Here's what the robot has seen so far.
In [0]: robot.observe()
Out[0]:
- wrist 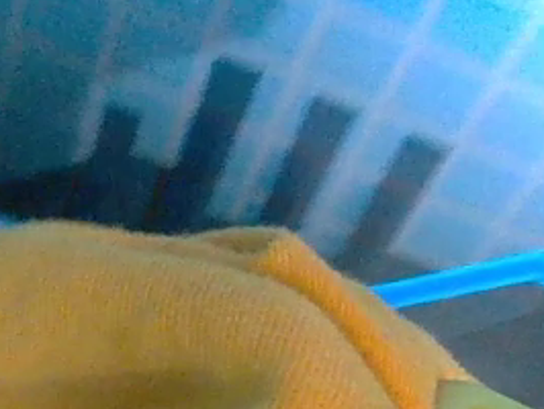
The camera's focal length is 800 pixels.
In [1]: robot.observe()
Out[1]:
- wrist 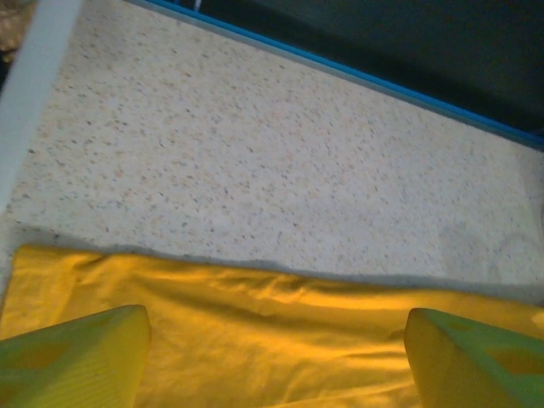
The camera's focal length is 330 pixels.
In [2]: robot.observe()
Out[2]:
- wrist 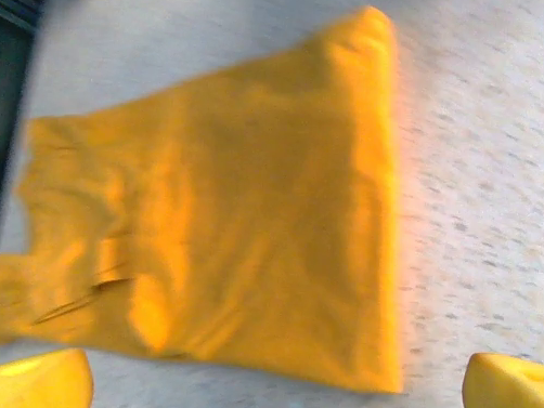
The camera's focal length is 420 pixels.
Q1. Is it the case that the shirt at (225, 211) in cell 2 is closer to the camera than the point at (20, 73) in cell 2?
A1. yes

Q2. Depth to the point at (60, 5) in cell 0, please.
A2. 13.0 inches

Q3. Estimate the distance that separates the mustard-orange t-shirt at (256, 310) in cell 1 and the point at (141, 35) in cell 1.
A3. 10.1 inches

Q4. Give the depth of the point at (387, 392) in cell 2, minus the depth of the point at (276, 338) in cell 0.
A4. 5.1 inches

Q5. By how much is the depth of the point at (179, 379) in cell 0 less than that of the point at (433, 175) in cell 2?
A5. 6.3 inches

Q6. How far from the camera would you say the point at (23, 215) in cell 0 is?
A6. 16.3 inches

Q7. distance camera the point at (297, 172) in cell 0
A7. 14.2 inches

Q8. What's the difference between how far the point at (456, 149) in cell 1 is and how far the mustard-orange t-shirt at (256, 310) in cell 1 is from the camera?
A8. 5.1 inches

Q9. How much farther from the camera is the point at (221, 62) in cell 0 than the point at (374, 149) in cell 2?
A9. 3.8 inches

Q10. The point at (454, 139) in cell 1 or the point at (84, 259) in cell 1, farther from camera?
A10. the point at (454, 139) in cell 1

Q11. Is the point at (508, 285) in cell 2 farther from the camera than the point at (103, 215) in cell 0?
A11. no

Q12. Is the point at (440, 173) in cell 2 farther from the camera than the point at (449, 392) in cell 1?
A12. yes

